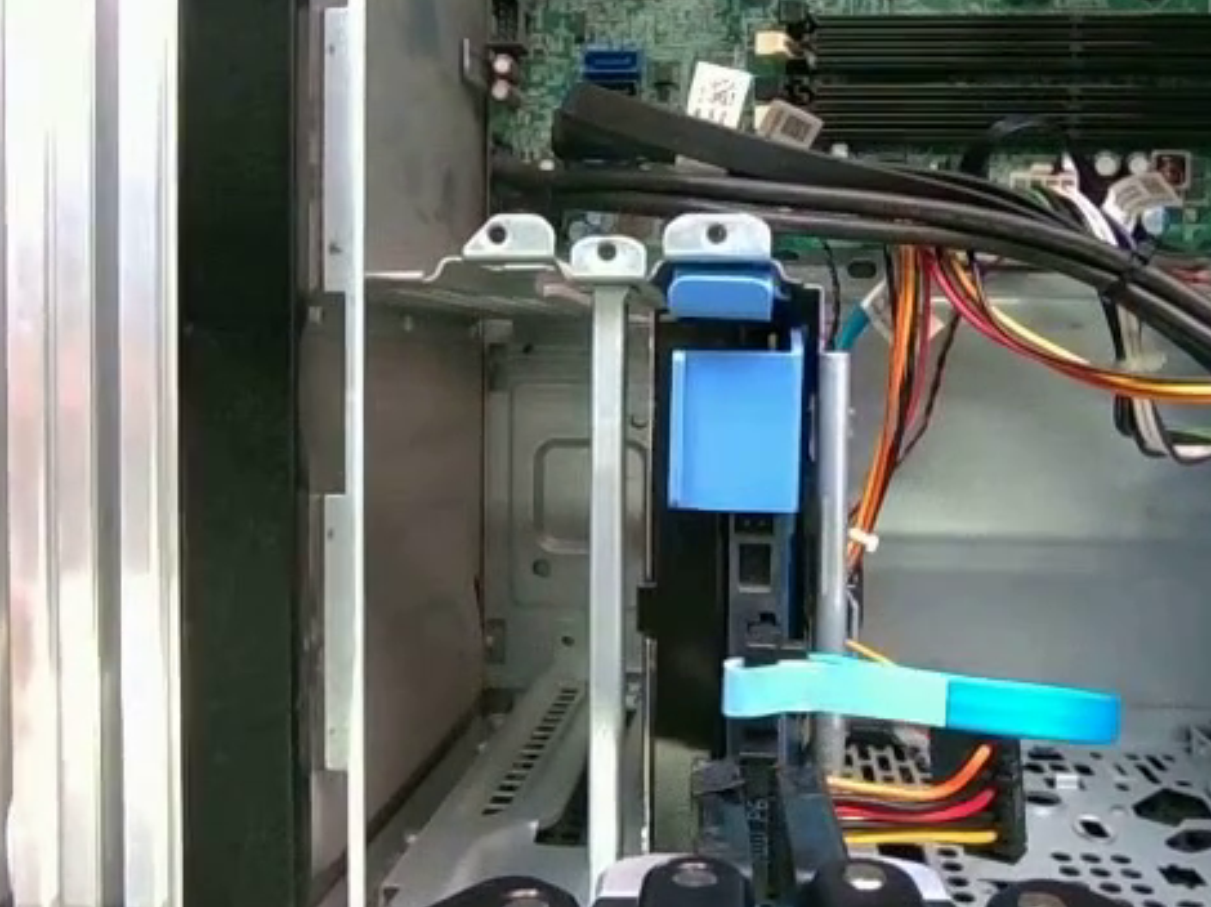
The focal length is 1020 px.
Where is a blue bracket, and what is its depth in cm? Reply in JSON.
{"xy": [820, 684], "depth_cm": 15.9}
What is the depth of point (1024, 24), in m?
0.29
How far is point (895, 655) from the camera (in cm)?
32.3
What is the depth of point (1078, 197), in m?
0.27
